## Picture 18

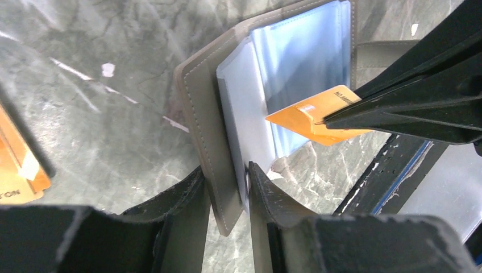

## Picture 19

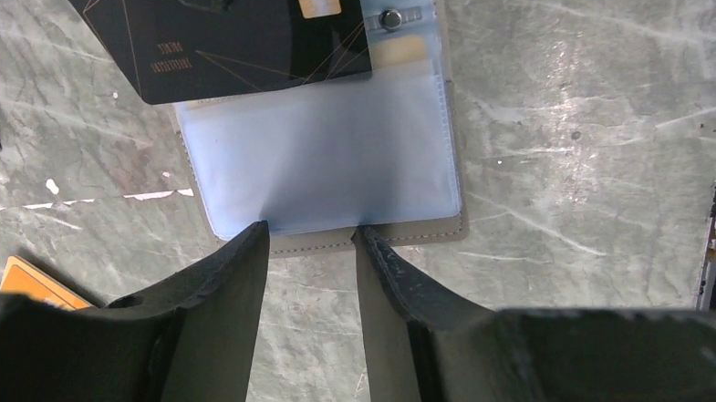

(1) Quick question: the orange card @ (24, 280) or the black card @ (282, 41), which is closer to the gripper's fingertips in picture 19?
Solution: black card
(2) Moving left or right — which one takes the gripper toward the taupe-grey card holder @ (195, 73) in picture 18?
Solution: left
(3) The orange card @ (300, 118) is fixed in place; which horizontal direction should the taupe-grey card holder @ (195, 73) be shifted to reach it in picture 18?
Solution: right
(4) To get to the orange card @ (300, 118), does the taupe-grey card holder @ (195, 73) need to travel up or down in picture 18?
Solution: down
